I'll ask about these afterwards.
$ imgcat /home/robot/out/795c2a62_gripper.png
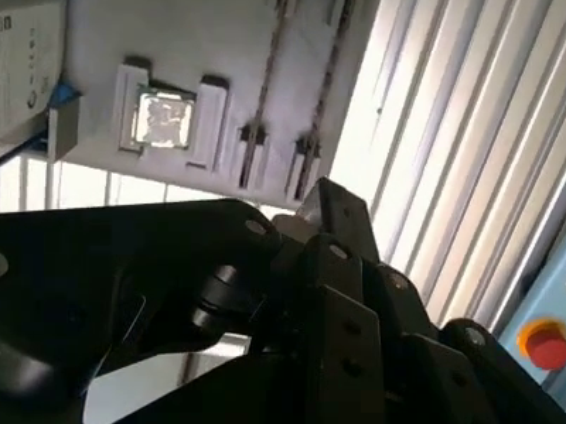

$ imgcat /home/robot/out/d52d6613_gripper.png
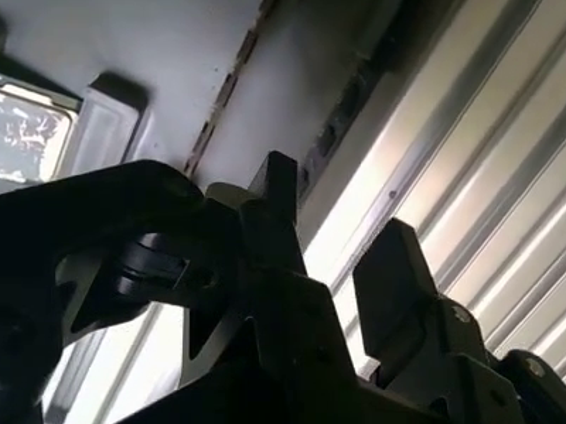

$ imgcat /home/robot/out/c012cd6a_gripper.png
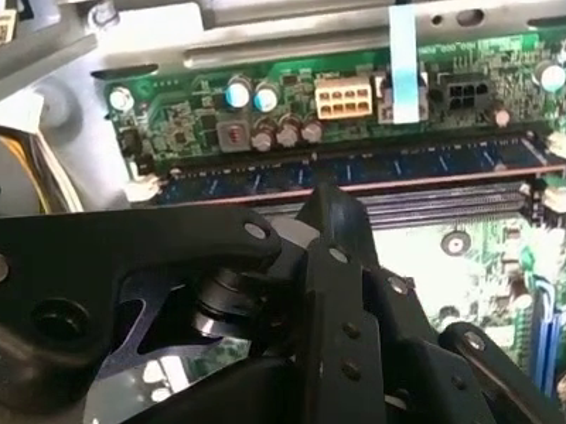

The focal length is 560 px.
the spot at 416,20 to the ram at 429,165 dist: 0.052 m
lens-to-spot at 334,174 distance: 0.185 m
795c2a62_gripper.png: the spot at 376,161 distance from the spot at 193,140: 0.120 m
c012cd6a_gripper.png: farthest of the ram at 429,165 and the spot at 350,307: the ram at 429,165
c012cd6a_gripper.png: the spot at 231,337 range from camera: 0.108 m
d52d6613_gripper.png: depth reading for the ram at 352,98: 0.180 m
